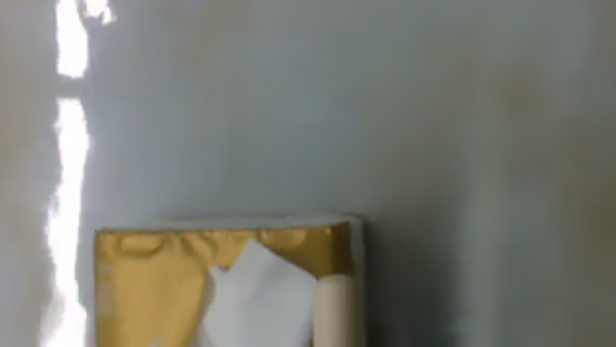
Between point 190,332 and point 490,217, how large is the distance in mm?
115

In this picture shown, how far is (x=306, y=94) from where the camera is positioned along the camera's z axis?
33.2cm

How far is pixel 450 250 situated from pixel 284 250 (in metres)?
0.071

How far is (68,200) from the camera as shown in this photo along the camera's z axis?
14.17 inches

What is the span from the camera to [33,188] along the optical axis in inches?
14.32

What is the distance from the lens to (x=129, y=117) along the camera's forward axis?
352 millimetres

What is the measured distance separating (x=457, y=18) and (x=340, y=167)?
7.1cm

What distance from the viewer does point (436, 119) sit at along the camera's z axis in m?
0.320

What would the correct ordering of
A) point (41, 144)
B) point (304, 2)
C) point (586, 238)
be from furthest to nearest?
point (41, 144)
point (304, 2)
point (586, 238)

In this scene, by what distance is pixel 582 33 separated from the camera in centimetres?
30.5

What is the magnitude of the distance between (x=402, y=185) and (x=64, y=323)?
15.1cm

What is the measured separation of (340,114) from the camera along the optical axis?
329 millimetres

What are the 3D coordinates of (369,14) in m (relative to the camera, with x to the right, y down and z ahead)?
(0.023, -0.060, 0.325)

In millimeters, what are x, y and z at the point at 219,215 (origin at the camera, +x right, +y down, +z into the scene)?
(-34, 16, 342)

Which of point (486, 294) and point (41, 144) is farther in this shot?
point (41, 144)

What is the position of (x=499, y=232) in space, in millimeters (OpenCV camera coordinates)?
(70, 22, 315)

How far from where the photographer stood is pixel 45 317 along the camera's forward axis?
36.5 centimetres

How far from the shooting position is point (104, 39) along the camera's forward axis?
1.157 ft

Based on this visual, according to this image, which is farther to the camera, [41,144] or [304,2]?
[41,144]

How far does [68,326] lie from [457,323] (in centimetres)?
15.9

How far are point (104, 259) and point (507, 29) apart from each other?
16.4 centimetres

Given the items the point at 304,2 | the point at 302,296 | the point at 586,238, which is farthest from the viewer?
the point at 304,2
